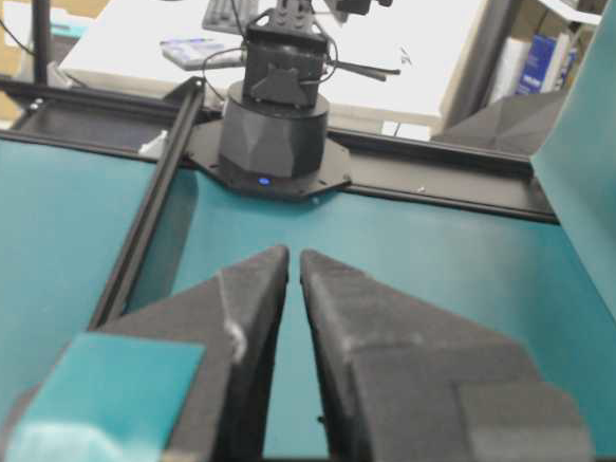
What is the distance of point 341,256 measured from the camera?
2.291ft

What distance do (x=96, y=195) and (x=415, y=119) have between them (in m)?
0.806

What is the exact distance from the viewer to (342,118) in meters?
1.359

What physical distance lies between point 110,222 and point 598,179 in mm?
556

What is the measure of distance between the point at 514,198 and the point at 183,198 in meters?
0.432

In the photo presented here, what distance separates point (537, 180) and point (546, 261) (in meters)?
0.234

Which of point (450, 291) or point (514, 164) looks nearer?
point (450, 291)

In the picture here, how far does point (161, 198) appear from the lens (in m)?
0.680

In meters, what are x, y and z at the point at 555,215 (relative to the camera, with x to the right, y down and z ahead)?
(0.310, -0.020, 0.862)

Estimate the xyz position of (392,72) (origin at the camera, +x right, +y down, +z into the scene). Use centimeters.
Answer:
(18.6, -34.9, 151.6)

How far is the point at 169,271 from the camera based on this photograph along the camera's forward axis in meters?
0.629

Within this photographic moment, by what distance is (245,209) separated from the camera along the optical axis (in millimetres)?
745

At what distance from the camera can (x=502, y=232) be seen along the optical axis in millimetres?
800

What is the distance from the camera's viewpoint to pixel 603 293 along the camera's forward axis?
2.357 feet

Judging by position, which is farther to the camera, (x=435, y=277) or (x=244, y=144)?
(x=244, y=144)

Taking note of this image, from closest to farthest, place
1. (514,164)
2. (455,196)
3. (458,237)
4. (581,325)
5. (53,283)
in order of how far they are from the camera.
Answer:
(53,283) → (581,325) → (458,237) → (455,196) → (514,164)

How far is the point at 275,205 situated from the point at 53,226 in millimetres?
235

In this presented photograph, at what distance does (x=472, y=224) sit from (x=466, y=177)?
5.61 inches

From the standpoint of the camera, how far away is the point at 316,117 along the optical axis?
795 millimetres

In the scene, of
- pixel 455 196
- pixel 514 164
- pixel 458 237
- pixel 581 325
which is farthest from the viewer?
pixel 514 164

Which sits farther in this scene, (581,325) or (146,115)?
(146,115)

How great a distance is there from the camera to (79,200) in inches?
27.72

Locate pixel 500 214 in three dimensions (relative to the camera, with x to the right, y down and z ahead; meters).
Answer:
(0.234, -0.021, 0.836)
